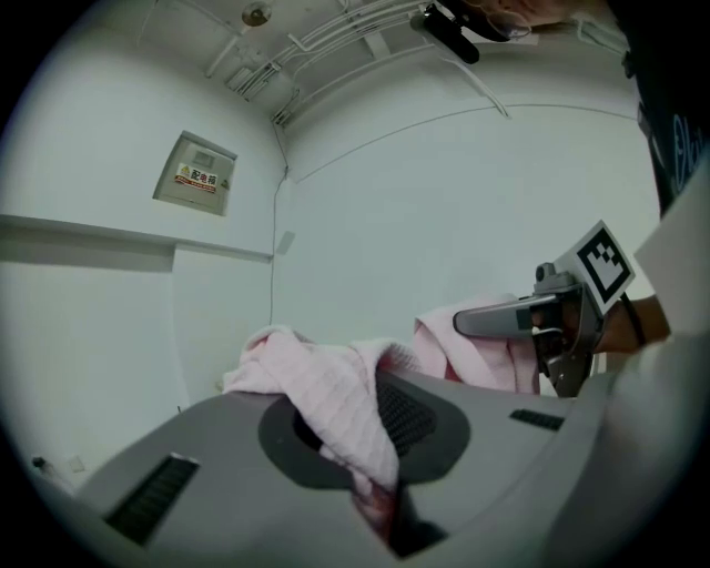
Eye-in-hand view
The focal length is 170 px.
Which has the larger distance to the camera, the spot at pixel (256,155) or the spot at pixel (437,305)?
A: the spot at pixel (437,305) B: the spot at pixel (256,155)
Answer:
B
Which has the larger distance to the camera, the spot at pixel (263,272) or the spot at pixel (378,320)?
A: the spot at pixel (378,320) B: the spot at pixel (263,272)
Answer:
B
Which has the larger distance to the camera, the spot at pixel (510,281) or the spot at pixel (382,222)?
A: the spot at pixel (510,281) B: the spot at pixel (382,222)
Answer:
B
